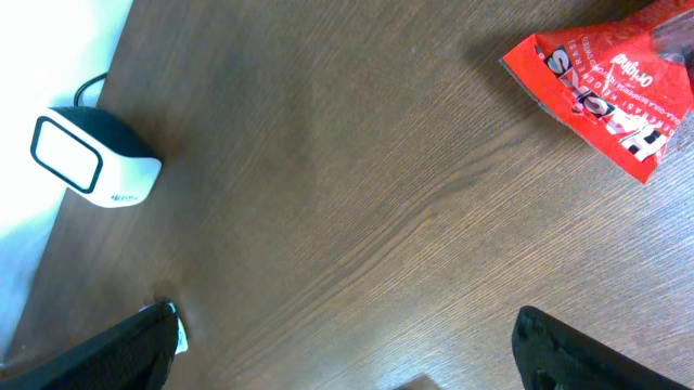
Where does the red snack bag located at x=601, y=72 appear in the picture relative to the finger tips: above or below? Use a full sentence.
In the picture, the red snack bag located at x=601, y=72 is above the finger tips.

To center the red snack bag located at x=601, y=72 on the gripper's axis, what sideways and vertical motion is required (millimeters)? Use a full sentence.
To line the gripper up with the red snack bag located at x=601, y=72 in its own frame, it should move 153 mm right and 51 mm up.

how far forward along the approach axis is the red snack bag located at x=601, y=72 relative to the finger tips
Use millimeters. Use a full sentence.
Projected onto the approach axis, the distance from the fingertips to the red snack bag located at x=601, y=72 comes to 150 mm.

